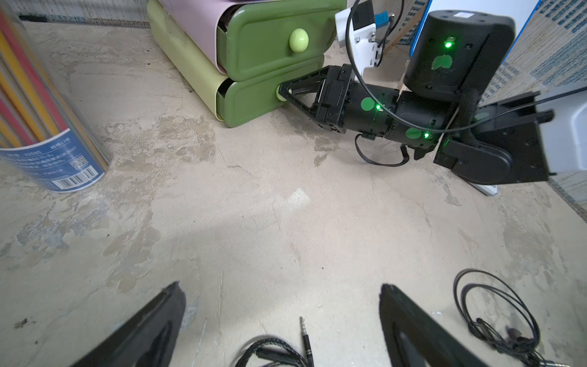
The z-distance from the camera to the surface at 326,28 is 29 centimeters.
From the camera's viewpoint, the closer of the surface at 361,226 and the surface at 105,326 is the surface at 105,326.
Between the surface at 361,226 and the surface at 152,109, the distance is 33 centimeters.
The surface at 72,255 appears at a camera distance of 19 centimeters.
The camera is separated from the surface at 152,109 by 29 centimeters.
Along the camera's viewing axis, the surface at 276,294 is 21 centimeters out.
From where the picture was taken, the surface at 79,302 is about 17 centimeters away.
